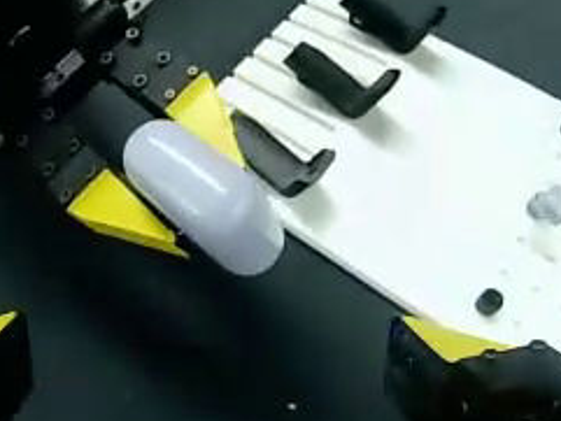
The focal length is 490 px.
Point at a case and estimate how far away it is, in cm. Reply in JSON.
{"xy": [201, 201], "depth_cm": 12.7}
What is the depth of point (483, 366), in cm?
7.1
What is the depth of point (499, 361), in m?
0.071
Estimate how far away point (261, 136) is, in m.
0.251
